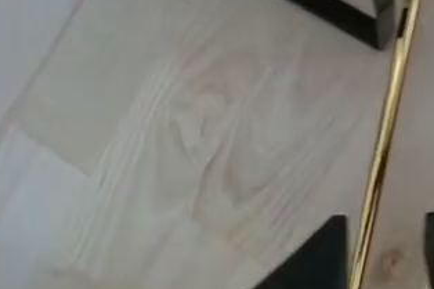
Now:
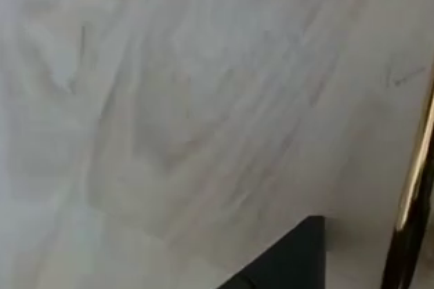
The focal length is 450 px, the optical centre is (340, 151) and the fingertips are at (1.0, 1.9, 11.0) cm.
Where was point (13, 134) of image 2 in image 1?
[157, 174]
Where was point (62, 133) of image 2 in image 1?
[184, 176]
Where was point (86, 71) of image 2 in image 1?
[202, 142]
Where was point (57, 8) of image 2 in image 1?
[192, 108]
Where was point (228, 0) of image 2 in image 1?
[284, 113]
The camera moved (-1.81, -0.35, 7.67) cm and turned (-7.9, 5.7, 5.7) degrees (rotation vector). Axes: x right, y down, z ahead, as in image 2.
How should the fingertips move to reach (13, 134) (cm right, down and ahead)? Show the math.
In image 1: (157, 174)
Lens distortion: small
Without the rotation = (157, 174) rotated by (7.9, -5.7, -5.7) degrees = (103, 133)
Shift in x = 103 − 13 = 90 px
Pixels from centre = 103 − 340 = -237 px
Depth = (focal length × move right − pixels from centre × move ahead) / shift = (450 × (-1.81) − (-237) × 7.67) / 90 = (-814.5 − (-1817.79)) / 90 = 1003.29 / 90 = 11.1 cm
Right of the camera ≈ -8.2 cm
Down from the camera ≈ -0.4 cm
Offset = (right, down, depth) − fingertips = (-8.2, -0.4, 11.1) − (1.0, 1.9, 11.0) = (-9.2, -2.3, 0.1) cm
Would the fingertips close on that exact spot? no
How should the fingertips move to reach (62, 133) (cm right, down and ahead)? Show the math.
In image 1: (184, 176)
Lens distortion: small
Without the rotation = (184, 176) rotated by (7.9, -5.7, -5.7) degrees = (132, 132)
Shift in x = 132 − 62 = 70 px
Pixels from centre = 132 − 340 = -208 px
Depth = (focal length × move right − pixels from centre × move ahead) / shift = (450 × (-1.81) − (-208) × 7.67) / 70 = (-814.5 − (-1595.36)) / 70 = 780.86 / 70 = 11.2 cm
Right of the camera = (x − centre x) × depth / focal length = (62 − 340) × 11.2 / 450 = -6.9 cm
Down from the camera = (y − centre y) × depth / focal length = (133 − 151) × 11.2 / 450 = -0.4 cm
Offset = (right, down, depth) − fingertips = (-6.9, -0.4, 11.2) − (1.0, 1.9, 11.0) = (-7.9, -2.3, 0.2) cm
Would the fingertips close on that exact spot? no
